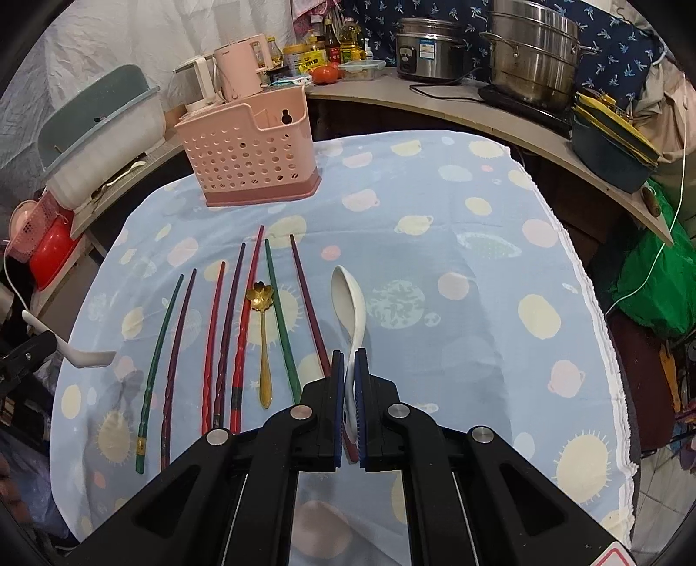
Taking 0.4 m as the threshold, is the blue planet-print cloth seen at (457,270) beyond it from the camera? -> no
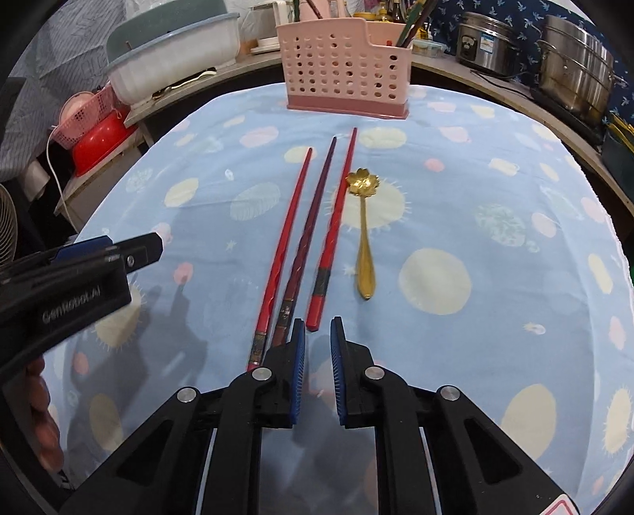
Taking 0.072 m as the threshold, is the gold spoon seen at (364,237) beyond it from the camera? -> yes
